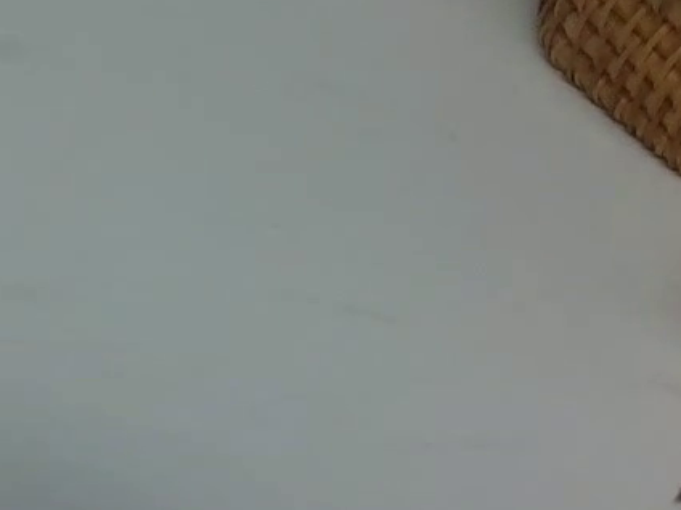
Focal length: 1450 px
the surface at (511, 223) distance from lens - 13.4 in.
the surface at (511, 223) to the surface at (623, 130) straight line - 2.3 in.
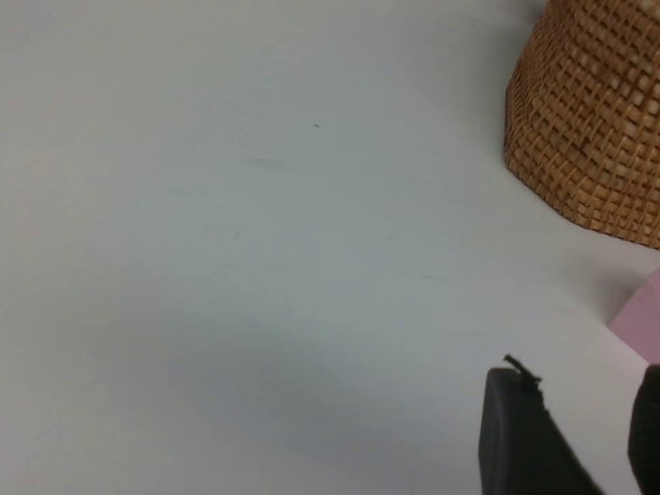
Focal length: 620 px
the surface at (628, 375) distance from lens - 11.1 in.
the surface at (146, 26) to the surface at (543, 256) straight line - 11.2 in.
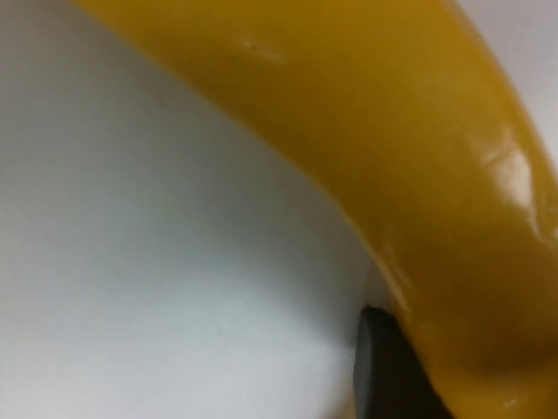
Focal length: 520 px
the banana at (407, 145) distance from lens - 3.2 in.
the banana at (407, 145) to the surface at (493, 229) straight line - 0.8 in.
